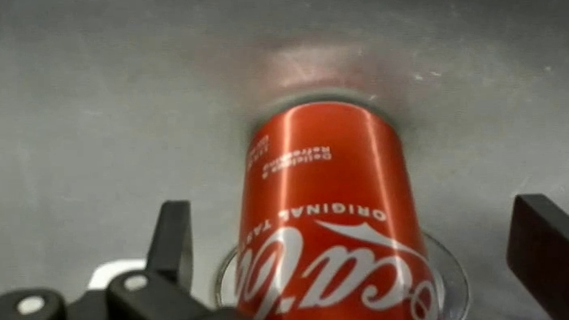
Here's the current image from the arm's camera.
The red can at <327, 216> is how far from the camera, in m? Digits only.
0.161
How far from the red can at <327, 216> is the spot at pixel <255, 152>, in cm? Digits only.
5.1
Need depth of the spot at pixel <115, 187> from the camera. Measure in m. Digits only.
0.228
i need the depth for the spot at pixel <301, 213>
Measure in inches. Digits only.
6.4
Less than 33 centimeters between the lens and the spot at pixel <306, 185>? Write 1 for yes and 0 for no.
1
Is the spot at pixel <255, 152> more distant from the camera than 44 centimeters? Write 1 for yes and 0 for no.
0
